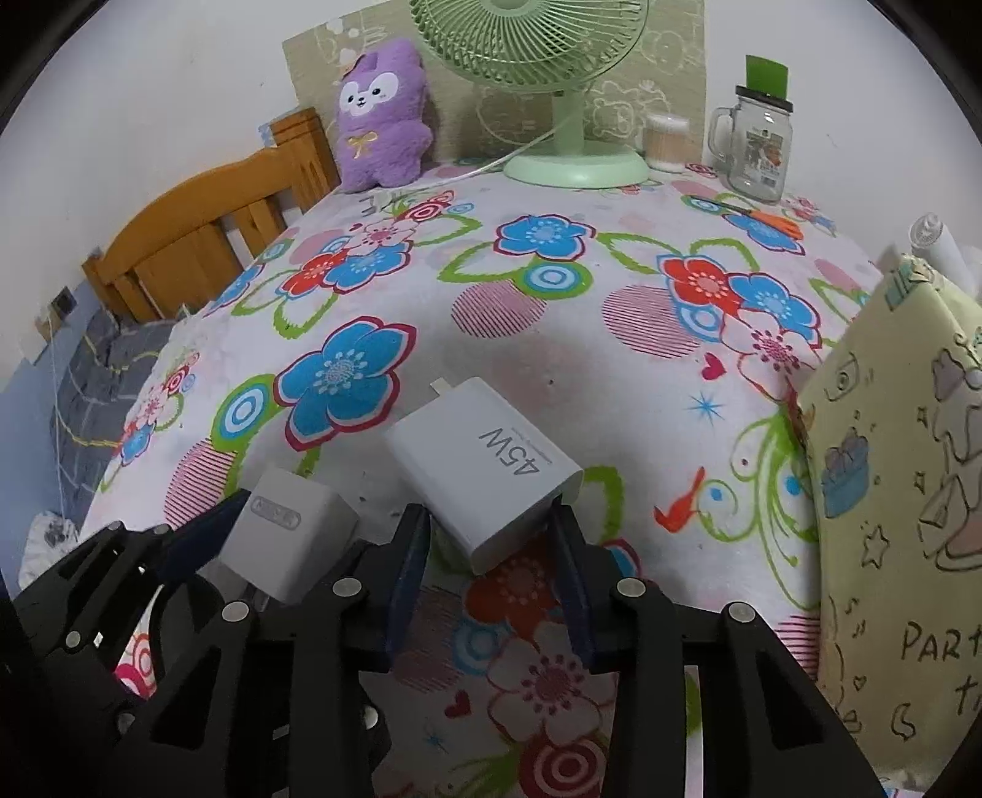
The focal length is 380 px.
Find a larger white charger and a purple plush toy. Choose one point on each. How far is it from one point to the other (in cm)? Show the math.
Larger white charger: at (485, 472), depth ≈ 11.4 cm
Purple plush toy: at (383, 142), depth ≈ 35.3 cm
Difference in the image plane ≈ 37.2 cm
Depth difference = 35.3 - 11.4 = 23.9 cm
Straight-line distance = sqrt(difference in the image plane^2 + depth difference^2) = sqrt(37.2^2 + 23.9^2) = 44.2 cm
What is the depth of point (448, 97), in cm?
37.8
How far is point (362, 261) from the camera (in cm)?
27.3
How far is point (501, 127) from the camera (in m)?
0.410
